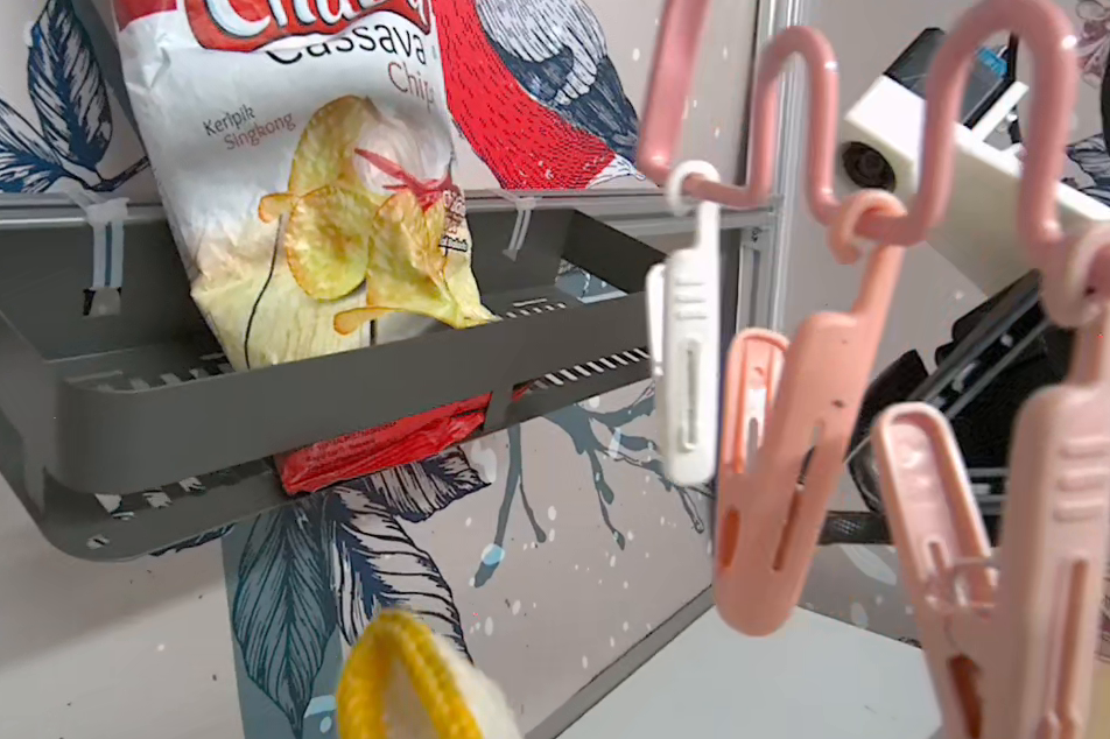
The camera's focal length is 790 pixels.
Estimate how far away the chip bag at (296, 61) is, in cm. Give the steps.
Physical span: about 13.9 cm
Edges: (132, 99), (433, 30)
Span in the image = sqrt((433 - 132)^2 + (99 - 30)^2) = 309 px
Depth = focal length * physical span / span in the image = 790 * 13.9 / 309 = 35.5 cm
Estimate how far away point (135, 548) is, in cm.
26.9
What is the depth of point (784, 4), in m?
0.809
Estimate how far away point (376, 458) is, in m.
0.328
